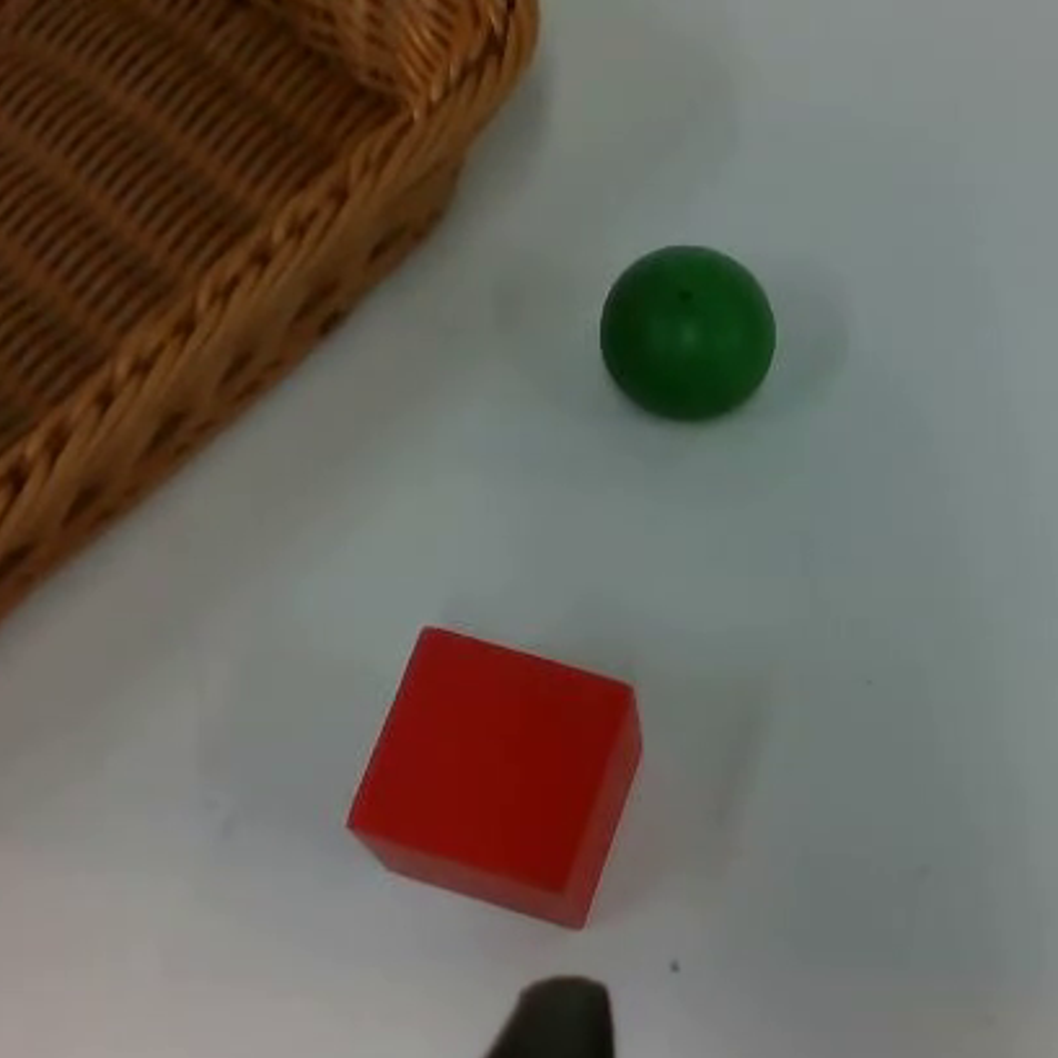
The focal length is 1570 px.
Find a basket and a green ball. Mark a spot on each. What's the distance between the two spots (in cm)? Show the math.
Basket: at (130, 197), depth: about 42.4 cm
Green ball: at (689, 327), depth: about 38.6 cm
Offset in the image plane: about 15.4 cm
Depth offset = 42.4 - 38.6 = 3.8 cm
Straight-line distance = sqrt(offset in the image plane^2 + depth offset^2) = sqrt(15.4^2 + 3.8^2) = 15.9 cm
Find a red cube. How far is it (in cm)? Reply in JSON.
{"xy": [505, 761], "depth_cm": 33.6}
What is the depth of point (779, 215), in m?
0.441
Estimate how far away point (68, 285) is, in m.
0.415
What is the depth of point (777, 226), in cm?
43.9
